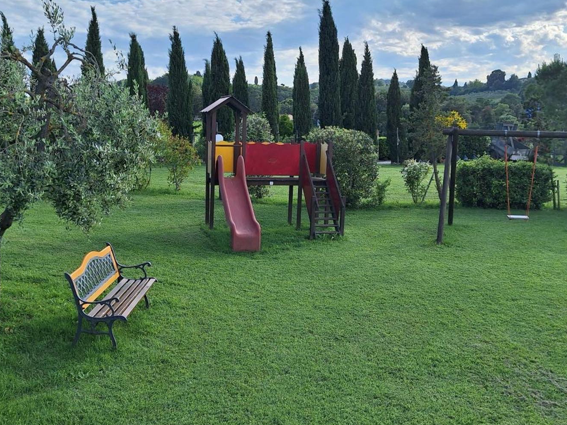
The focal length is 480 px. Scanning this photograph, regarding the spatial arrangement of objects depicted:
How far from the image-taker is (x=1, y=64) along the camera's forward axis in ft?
17.5

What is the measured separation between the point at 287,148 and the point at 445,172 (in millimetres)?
4073

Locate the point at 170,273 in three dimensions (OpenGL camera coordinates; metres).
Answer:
(-2.03, -1.08, -8.51)

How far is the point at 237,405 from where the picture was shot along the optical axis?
4573 millimetres

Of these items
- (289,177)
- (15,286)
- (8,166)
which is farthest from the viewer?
(289,177)

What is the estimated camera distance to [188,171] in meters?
19.3

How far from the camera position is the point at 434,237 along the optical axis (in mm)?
12129

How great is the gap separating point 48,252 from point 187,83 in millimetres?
30454

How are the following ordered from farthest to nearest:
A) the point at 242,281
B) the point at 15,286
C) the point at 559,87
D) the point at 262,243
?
the point at 559,87
the point at 262,243
the point at 242,281
the point at 15,286

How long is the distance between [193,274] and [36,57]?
29310 millimetres

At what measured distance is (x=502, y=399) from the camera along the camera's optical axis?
195 inches

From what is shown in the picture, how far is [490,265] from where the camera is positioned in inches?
386

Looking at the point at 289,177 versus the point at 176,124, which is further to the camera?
the point at 176,124

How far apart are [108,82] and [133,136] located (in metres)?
0.74

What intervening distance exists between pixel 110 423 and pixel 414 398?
2.87 metres

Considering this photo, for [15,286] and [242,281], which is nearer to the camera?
[15,286]

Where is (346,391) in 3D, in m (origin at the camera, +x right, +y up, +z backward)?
(0.62, -1.79, -4.93)

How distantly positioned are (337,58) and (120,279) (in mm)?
39119

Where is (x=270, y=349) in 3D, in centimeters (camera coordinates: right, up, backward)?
(-16, -162, -577)

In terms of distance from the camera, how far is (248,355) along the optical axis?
5.58m

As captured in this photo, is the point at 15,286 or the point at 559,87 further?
the point at 559,87

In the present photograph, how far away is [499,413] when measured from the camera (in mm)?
4696

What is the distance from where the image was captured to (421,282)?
8549 millimetres
